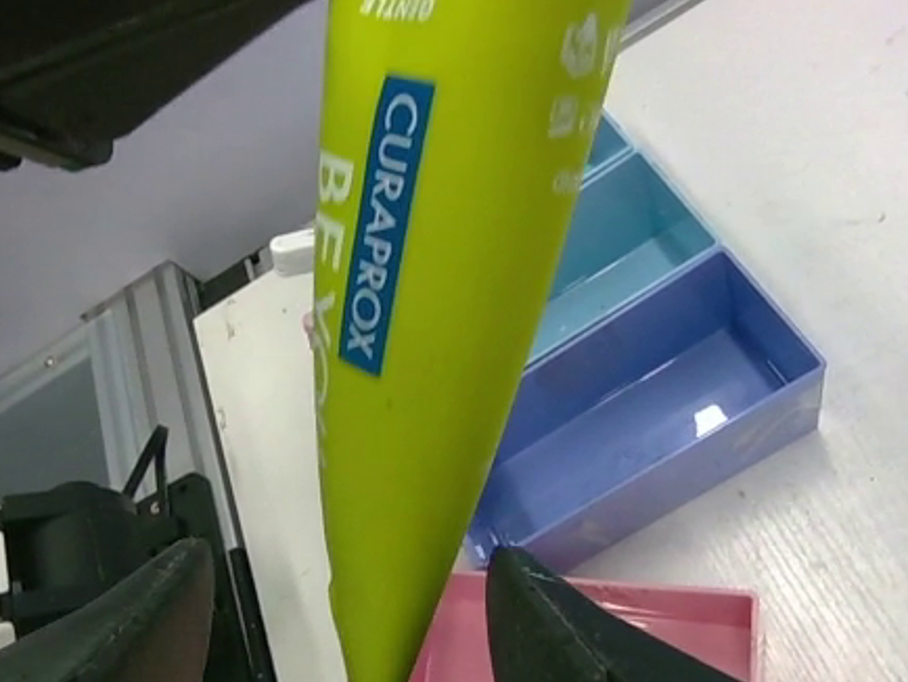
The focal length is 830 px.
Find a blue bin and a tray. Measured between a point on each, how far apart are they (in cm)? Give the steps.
Blue bin: at (689, 381), depth: about 42.2 cm
Tray: at (708, 622), depth: about 37.2 cm
Offset across the image: about 11.5 cm
Depth offset = 42.2 - 37.2 = 5.0 cm
Distance = sqrt(offset across the image^2 + depth offset^2) = sqrt(11.5^2 + 5.0^2) = 12.5 cm
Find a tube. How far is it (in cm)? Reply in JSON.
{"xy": [465, 67], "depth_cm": 8.1}
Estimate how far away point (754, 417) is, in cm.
34.4
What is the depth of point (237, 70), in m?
0.525
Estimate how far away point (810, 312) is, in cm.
41.0
